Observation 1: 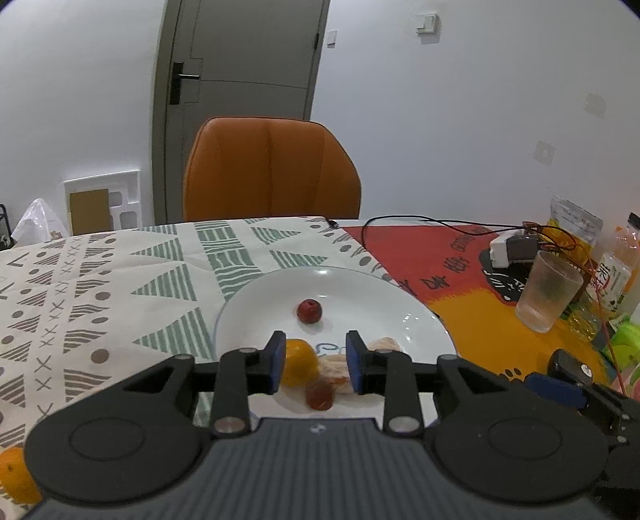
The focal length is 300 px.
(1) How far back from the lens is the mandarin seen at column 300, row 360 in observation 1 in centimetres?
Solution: 21.3 cm
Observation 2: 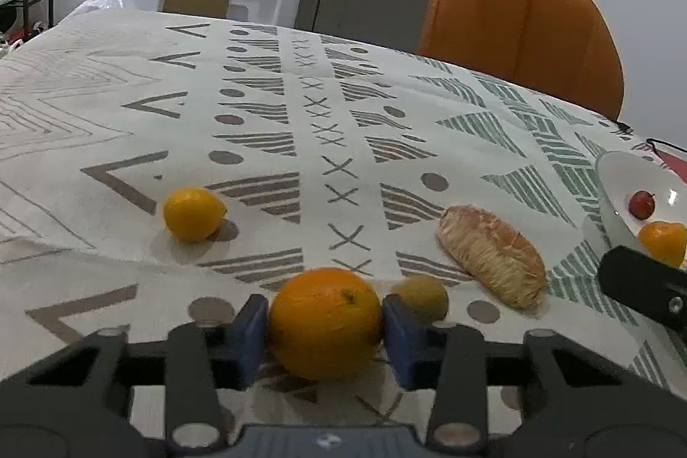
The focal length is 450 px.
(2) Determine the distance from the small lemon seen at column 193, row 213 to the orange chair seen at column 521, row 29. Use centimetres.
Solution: 76.4 cm
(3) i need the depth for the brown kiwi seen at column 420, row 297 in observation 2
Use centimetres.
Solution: 17.3 cm
